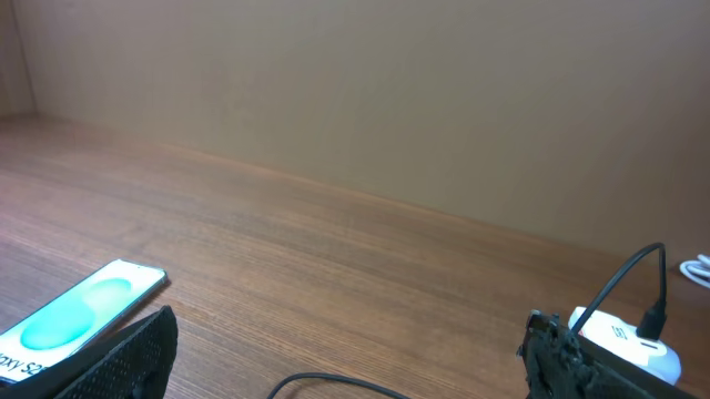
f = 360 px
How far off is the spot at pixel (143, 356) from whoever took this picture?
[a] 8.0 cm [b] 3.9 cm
[a] 8.0 cm
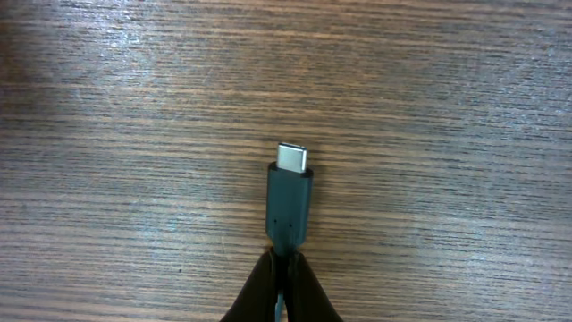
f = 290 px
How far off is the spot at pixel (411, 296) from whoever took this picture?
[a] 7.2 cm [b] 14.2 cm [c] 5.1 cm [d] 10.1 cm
[d] 10.1 cm
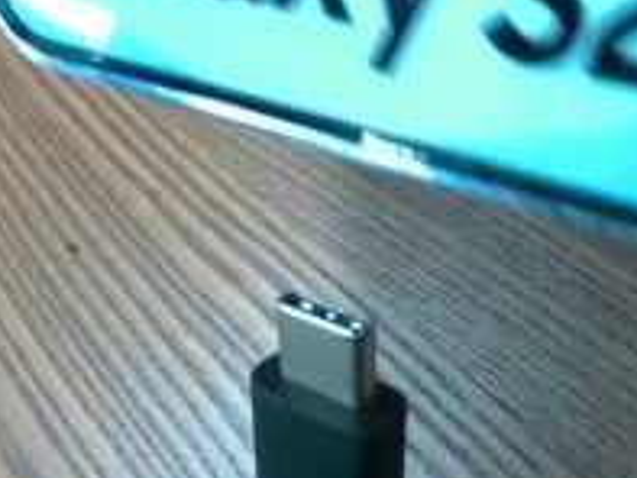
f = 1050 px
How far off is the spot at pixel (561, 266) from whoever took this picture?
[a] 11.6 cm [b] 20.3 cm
[b] 20.3 cm
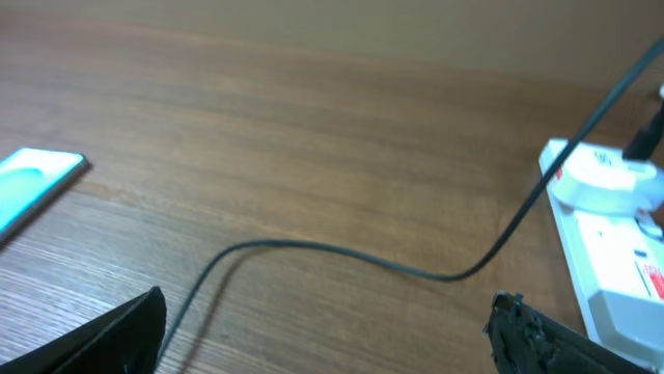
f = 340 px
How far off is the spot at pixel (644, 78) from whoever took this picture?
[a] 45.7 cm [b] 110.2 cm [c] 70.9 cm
[a] 45.7 cm
